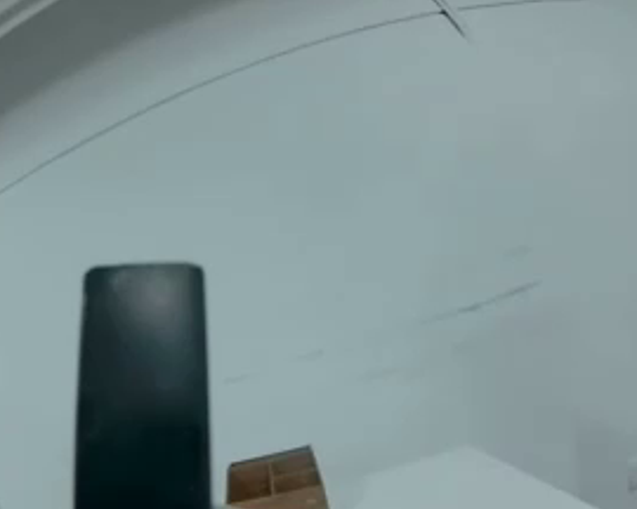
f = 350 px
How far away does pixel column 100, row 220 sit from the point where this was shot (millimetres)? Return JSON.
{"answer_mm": 1156}
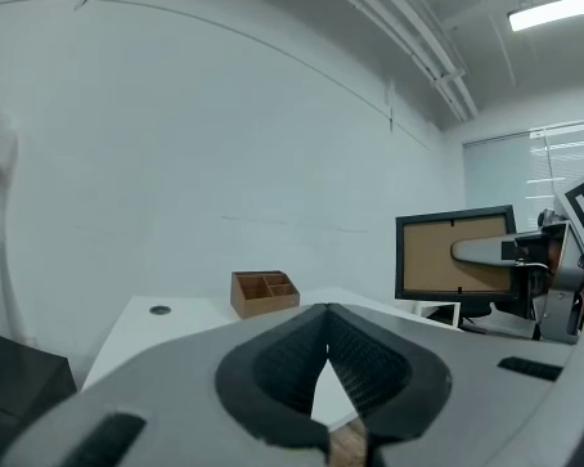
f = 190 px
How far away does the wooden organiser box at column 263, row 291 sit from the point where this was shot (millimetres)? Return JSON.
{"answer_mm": 688}
